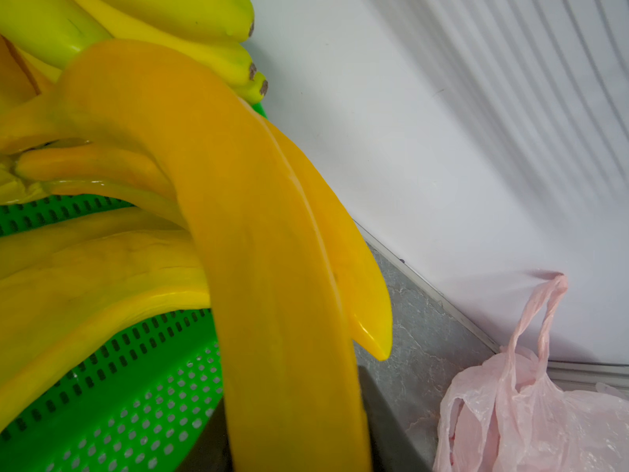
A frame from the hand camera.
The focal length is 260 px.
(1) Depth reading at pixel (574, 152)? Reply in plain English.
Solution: Pixel (574, 152) sits 25.9 cm from the camera.
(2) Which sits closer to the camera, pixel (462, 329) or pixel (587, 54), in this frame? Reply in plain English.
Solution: Out of pixel (462, 329) and pixel (587, 54), closest to the camera is pixel (587, 54).
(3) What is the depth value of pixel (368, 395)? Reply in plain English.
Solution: From the viewpoint of this photo, pixel (368, 395) is 8.0 cm away.
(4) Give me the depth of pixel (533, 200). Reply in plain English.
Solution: The camera sees pixel (533, 200) at a depth of 30.5 cm.
